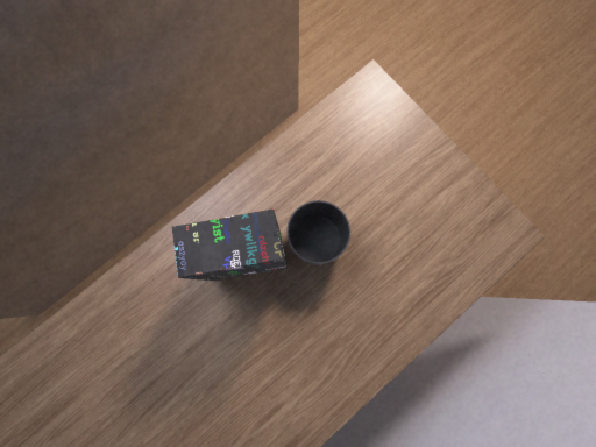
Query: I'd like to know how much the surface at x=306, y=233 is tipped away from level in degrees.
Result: ~0 degrees
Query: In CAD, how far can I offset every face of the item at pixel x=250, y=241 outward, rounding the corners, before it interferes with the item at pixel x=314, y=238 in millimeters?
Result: ~12 mm
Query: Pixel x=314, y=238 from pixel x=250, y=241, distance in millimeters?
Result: ~270 mm
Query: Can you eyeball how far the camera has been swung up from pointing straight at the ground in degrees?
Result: ~10 degrees
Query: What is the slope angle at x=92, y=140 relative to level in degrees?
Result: ~90 degrees
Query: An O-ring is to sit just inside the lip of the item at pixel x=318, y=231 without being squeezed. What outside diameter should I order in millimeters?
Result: ~113 mm
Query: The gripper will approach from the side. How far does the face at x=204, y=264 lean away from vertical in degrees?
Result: ~90 degrees
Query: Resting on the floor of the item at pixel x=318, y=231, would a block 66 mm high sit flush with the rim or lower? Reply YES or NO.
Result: YES
